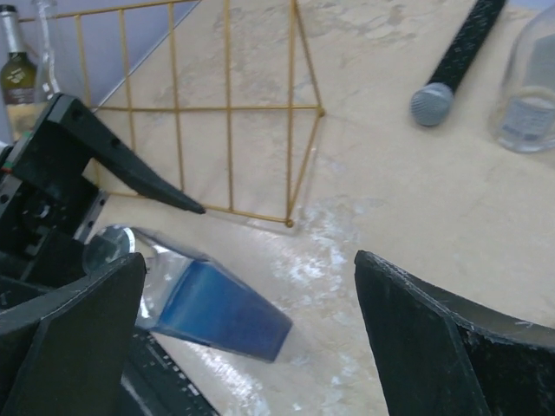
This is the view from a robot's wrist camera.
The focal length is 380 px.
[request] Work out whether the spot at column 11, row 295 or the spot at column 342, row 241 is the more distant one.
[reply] spot at column 342, row 241
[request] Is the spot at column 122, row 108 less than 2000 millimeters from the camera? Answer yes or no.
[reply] Yes.
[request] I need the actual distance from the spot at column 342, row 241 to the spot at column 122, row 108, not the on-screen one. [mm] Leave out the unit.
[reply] 502
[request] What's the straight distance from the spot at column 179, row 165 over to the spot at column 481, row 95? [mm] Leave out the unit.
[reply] 456
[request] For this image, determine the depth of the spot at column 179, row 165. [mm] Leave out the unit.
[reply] 620
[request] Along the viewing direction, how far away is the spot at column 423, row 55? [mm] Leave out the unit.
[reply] 583
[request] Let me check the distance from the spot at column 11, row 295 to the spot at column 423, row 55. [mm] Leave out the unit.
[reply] 599
